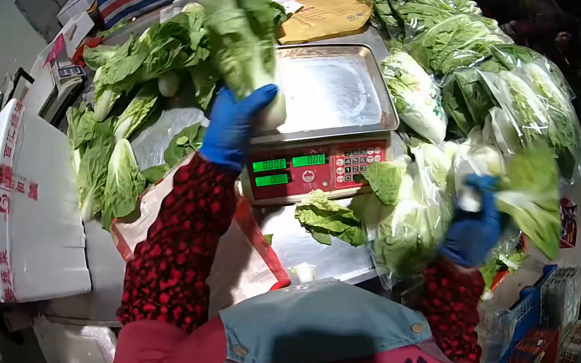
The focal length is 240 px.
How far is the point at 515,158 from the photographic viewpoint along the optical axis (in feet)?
0.633

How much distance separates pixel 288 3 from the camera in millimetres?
657

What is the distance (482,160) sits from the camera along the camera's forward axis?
0.333m

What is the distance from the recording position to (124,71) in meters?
0.435

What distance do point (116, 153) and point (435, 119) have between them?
0.791 meters

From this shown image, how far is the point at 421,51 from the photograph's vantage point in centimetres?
47.5

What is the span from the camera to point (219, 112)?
27.9 cm

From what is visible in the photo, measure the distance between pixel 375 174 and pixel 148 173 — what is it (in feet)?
1.718

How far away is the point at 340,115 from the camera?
0.450m

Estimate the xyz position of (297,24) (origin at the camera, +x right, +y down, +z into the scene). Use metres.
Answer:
(0.012, -0.488, 0.630)

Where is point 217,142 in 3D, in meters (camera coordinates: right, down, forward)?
(-0.085, -0.046, 0.266)

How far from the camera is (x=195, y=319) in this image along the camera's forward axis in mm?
234

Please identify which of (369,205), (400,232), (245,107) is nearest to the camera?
(245,107)

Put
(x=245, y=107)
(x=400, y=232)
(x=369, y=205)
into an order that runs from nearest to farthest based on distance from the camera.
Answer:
(x=245, y=107) → (x=400, y=232) → (x=369, y=205)

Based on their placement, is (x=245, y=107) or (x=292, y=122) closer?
(x=245, y=107)

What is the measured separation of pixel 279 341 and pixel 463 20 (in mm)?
782

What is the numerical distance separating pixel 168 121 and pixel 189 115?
0.230ft

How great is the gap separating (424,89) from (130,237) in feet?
2.611

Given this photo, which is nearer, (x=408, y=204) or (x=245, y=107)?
(x=245, y=107)

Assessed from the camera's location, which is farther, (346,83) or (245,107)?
(346,83)

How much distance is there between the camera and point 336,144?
46.6 cm

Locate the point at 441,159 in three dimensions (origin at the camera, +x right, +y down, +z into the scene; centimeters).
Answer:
(31.7, -4.9, 43.3)

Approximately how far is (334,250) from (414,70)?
470mm
